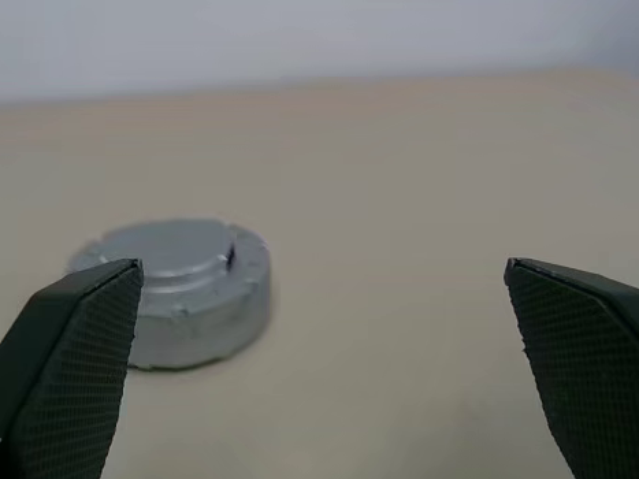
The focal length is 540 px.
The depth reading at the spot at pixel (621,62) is 0.929 metres.
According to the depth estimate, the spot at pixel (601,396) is 0.077 metres from the camera.
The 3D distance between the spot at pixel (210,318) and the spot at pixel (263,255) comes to 0.045 metres.
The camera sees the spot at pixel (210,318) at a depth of 0.216 metres.
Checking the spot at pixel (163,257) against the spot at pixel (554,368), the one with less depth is the spot at pixel (554,368).
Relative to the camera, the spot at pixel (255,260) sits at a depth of 0.243 metres.
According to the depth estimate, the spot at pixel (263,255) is 0.249 metres from the camera.
